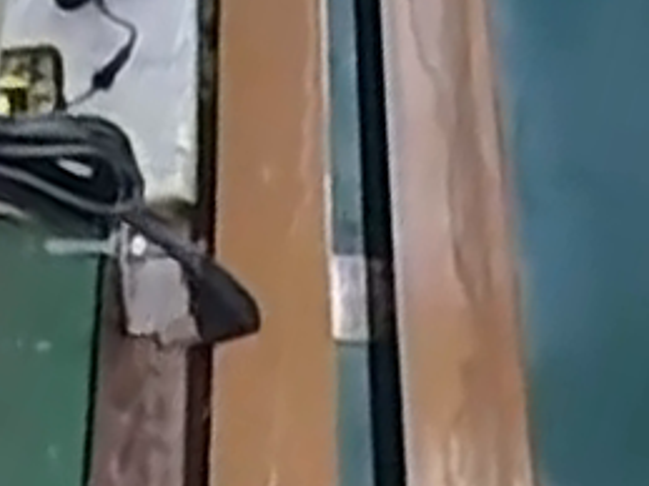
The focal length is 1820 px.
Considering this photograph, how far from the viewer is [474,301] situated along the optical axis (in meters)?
0.820

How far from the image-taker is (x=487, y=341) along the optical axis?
806mm

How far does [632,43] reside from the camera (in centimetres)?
98.0

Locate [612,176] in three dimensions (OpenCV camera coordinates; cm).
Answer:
(14.1, -3.3, 91.8)

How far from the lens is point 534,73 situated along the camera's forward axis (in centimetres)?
94.5

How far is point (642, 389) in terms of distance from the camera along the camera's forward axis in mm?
860

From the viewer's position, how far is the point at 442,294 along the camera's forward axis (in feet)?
2.688

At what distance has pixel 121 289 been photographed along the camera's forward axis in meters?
0.841

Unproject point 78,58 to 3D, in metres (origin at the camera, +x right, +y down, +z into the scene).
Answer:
(-0.126, -0.095, 0.932)

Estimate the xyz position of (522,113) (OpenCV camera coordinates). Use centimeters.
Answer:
(9.8, -6.5, 92.6)

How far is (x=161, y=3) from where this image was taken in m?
0.939

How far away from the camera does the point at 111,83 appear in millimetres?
895
